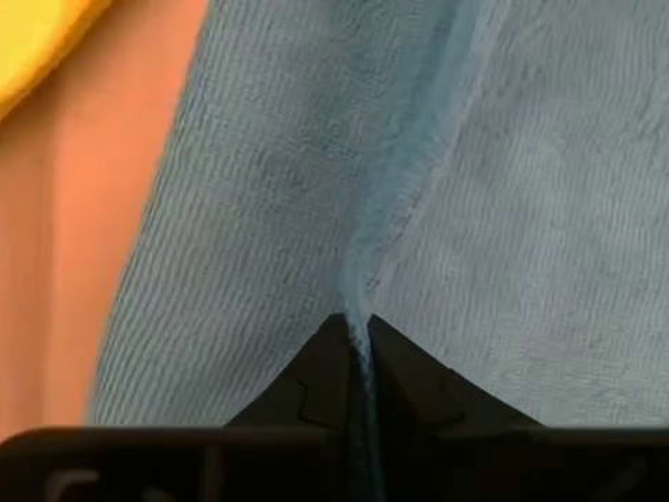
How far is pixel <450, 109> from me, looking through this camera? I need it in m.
0.132
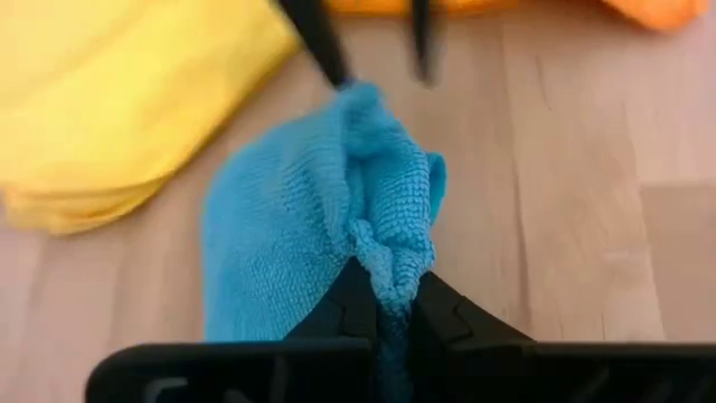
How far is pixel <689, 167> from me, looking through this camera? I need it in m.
0.148
